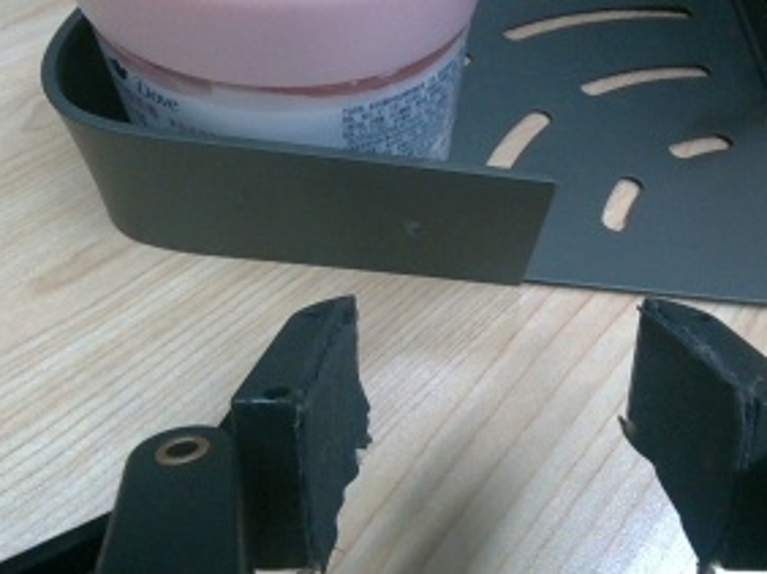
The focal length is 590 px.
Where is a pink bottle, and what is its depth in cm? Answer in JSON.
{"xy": [330, 74], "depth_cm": 12.0}
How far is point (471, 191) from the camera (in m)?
0.14
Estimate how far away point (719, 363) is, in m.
0.08
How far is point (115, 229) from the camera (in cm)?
16.3
